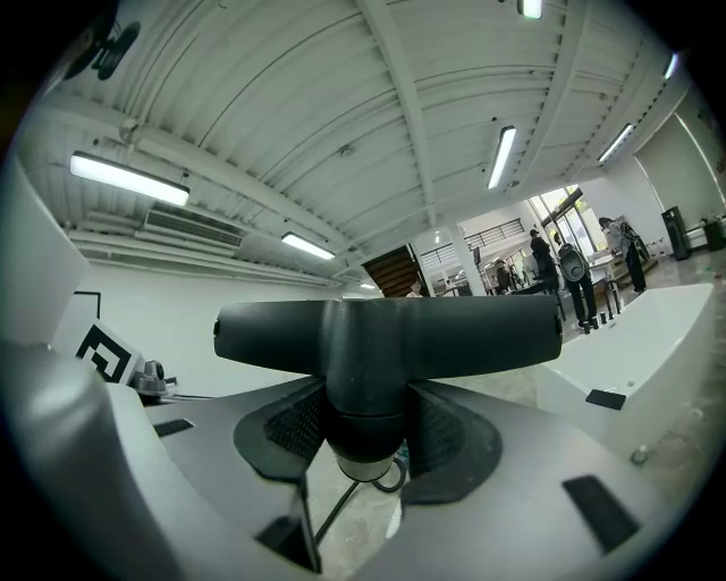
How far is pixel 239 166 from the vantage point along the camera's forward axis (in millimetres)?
1207

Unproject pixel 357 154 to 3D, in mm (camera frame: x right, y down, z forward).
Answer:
(-109, -1492, 1559)

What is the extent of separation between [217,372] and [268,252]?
6.797 ft

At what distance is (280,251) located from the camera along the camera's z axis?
110.26 inches

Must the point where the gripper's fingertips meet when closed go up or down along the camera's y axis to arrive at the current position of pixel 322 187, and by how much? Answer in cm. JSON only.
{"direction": "up", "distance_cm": 133.6}

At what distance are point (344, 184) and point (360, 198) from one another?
0.371 metres

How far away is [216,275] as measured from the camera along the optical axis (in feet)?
7.016

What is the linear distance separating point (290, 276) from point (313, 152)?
92.15 inches

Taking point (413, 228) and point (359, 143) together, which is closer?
point (359, 143)

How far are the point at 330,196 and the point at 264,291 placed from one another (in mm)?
2153

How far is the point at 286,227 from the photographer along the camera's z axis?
2299 mm

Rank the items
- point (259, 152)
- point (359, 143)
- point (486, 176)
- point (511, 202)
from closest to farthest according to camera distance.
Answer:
1. point (259, 152)
2. point (359, 143)
3. point (486, 176)
4. point (511, 202)

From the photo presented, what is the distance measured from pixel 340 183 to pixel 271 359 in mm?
2284

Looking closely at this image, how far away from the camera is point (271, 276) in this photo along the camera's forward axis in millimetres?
2930

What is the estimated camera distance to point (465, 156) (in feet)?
5.841

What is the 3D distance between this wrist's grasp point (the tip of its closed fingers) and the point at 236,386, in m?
3.022

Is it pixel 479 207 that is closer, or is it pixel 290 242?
pixel 290 242

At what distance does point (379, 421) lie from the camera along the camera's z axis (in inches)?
3.14

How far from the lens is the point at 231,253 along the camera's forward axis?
203.2 centimetres

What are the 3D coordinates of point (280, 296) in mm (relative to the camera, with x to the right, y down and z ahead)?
(-1803, 85, 3314)

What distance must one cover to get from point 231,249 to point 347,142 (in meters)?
2.028

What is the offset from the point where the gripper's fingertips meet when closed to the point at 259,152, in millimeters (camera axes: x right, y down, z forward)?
(-1005, -1358, 1061)

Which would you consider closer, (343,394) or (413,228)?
(343,394)

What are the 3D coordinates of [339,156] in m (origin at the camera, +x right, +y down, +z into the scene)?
(-0.298, -1.442, 1.514)

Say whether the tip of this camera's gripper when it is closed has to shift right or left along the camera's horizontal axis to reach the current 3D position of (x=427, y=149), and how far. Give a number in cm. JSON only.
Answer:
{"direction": "right", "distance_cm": 65.7}

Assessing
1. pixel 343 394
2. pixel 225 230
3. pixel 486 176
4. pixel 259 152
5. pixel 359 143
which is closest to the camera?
pixel 343 394

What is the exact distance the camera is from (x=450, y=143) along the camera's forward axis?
1.578 m
